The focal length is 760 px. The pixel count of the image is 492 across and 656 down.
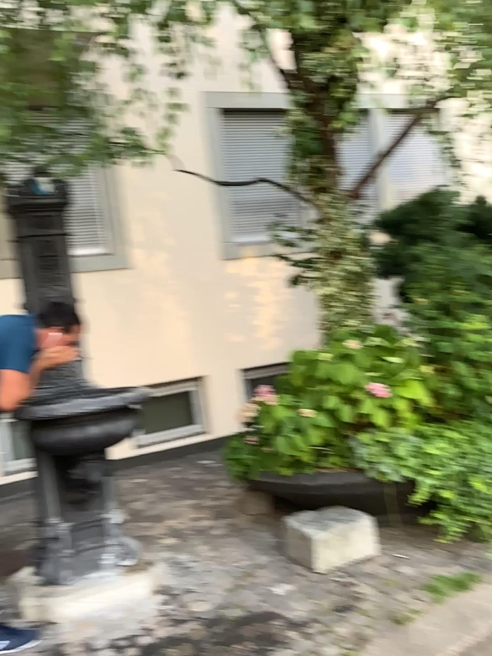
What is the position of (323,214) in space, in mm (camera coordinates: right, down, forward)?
(501, -725, 4856)

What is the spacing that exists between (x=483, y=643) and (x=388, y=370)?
144 centimetres

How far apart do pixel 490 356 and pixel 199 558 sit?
1892mm

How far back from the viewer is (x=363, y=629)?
3.16m

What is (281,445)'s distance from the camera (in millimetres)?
4103

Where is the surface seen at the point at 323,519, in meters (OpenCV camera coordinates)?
(0.40, 0.99, 3.91)

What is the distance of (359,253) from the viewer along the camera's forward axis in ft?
15.7

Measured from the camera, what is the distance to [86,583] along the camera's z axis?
372cm

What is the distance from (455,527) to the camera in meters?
3.69

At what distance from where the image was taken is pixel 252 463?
14.5 ft

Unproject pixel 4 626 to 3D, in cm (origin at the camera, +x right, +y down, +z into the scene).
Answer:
(-111, 137, 349)

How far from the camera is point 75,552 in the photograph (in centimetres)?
384

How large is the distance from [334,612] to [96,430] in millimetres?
1317

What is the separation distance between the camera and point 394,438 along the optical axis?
12.8 feet

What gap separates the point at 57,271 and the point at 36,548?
57.3 inches

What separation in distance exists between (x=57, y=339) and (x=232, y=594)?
4.78ft

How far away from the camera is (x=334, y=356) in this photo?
4219 mm
